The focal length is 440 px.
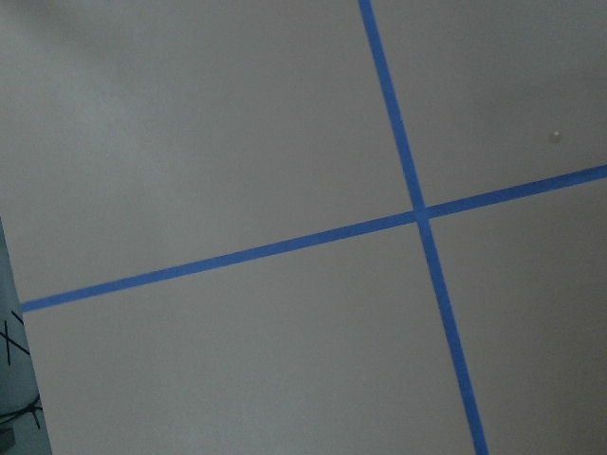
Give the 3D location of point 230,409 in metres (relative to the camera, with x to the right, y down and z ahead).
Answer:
(-0.066, 0.163, 0.400)

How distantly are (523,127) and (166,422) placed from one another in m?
0.404

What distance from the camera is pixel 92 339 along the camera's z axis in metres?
0.424

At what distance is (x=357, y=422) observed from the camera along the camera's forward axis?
378 mm

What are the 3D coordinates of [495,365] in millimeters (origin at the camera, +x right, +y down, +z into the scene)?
(155, 109, 356)

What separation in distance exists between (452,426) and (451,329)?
8.0 centimetres

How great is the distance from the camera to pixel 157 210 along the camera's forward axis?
0.411 meters

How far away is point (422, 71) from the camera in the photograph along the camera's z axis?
365mm

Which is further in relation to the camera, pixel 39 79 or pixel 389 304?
pixel 39 79

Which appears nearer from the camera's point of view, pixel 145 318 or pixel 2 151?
pixel 145 318

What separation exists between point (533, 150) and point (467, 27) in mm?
113

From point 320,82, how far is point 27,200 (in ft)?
1.014

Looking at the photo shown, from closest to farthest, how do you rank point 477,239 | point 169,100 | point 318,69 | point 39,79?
point 477,239 → point 318,69 → point 169,100 → point 39,79

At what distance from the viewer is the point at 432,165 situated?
364 mm

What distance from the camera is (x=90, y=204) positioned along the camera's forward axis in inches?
16.68

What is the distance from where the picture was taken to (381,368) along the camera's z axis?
37.4cm

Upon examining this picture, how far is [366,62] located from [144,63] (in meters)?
0.206

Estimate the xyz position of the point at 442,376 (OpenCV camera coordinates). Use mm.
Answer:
(114, 121, 364)

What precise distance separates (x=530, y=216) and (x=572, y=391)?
0.142 metres

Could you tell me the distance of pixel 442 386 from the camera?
364 mm

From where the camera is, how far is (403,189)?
0.369m

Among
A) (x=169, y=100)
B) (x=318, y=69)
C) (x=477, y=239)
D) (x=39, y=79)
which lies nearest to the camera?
(x=477, y=239)

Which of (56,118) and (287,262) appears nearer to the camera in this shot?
(287,262)
